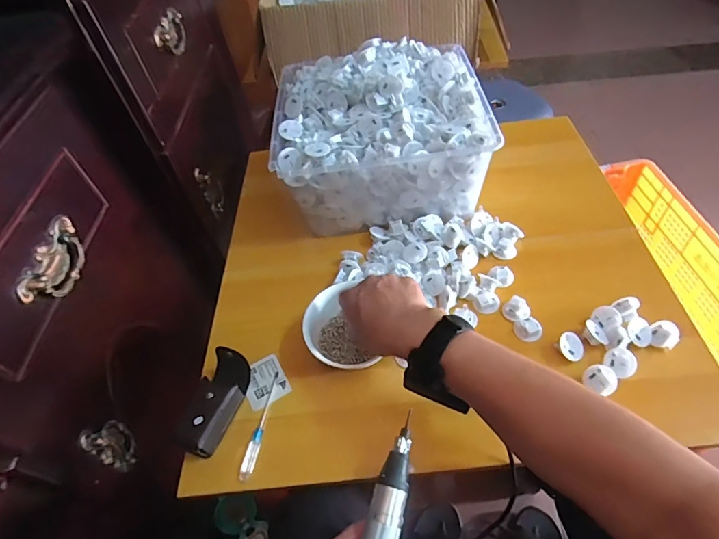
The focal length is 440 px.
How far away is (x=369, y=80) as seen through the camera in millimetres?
610

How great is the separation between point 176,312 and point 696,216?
3.130 ft

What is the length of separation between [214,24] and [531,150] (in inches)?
22.50

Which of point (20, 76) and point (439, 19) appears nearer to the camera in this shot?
point (20, 76)

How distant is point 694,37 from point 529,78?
768 mm

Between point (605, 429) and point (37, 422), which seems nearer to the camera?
point (605, 429)

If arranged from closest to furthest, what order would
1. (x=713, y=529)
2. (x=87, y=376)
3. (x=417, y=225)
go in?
(x=713, y=529) → (x=87, y=376) → (x=417, y=225)

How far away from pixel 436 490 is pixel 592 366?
0.506 metres

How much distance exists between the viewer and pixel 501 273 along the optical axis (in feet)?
1.867

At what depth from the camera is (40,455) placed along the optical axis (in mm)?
397

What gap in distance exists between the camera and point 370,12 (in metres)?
0.791

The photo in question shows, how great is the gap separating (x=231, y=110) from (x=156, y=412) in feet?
1.656

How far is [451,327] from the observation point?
0.377 meters

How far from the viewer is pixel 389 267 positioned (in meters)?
0.587

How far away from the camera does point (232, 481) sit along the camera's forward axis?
467 mm

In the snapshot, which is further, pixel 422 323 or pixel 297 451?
pixel 297 451

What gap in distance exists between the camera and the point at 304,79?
2.208 feet

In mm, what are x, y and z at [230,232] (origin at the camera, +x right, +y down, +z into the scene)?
(-203, -59, 713)

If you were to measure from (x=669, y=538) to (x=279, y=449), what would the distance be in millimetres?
361

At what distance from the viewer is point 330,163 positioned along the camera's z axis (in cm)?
57.2

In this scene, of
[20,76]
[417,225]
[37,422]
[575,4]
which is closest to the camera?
[20,76]

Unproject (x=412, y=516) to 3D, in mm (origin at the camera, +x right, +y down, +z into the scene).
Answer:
(99, 448, 794)

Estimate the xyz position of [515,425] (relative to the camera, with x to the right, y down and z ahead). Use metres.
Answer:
(0.120, 0.119, 0.329)
